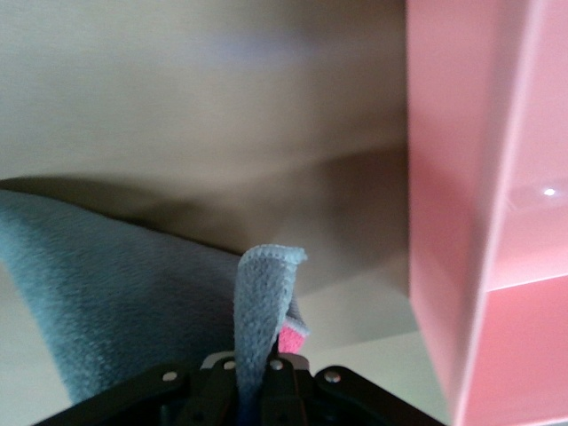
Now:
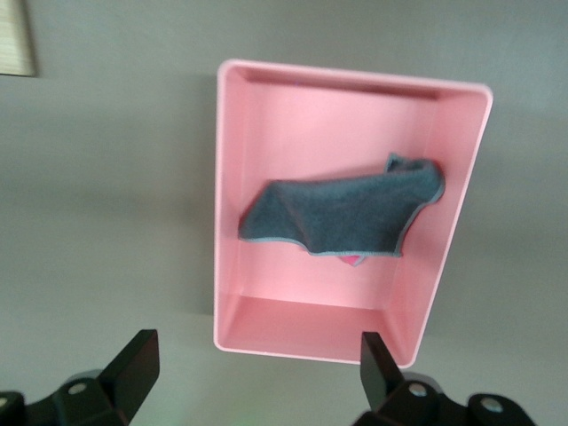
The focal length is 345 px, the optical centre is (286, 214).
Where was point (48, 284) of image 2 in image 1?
hidden
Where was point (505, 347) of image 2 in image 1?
out of view
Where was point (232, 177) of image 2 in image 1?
[445, 120]
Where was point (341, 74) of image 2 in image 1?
out of view
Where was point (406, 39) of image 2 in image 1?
out of view
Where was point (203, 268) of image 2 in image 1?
[353, 287]
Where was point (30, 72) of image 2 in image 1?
out of view
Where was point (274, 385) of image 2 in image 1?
hidden
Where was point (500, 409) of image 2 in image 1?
on the gripper
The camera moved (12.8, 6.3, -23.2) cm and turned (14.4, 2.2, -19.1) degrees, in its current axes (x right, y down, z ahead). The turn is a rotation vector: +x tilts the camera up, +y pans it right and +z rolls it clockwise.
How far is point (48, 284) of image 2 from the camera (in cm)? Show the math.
Match in image 1: hidden, so can't triangulate
Depth ~ 50.7 cm
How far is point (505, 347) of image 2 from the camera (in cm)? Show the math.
Match in image 1: out of view, so can't triangulate
Depth ~ 51.7 cm
